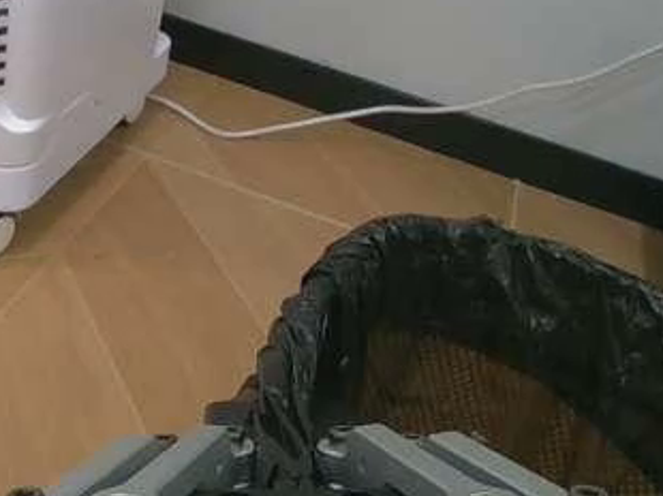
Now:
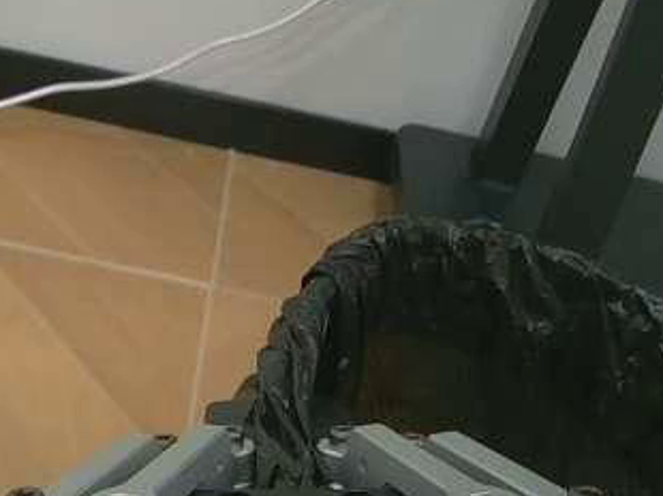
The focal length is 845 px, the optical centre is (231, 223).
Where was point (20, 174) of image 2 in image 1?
[349, 174]
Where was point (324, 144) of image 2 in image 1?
[603, 185]
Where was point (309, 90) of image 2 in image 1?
[598, 137]
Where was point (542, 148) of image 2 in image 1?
out of view
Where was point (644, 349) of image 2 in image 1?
on the gripper
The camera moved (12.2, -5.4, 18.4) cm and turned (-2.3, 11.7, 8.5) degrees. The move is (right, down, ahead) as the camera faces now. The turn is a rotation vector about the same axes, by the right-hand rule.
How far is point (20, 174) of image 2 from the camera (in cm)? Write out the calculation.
Match in image 1: (349, 174)
Lens distortion: small
Corrected for the turn = (349, 174) rotated by (2.3, -11.7, -8.5) degrees = (165, 136)
Shift in x = 165 - 20 = 145 px
Pixels from centre = 165 - 231 = -66 px
Depth = (focal length × move right - pixels from centre × move ahead) / shift = (845 × 12.2 - (-66) × 18.4) / 145 = (10309 - (-1214.4)) / 145 = 11523.4 / 145 = 79.5 cm
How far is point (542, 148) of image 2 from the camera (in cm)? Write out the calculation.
Match in image 1: out of view, so can't triangulate
Depth ≈ 86.3 cm
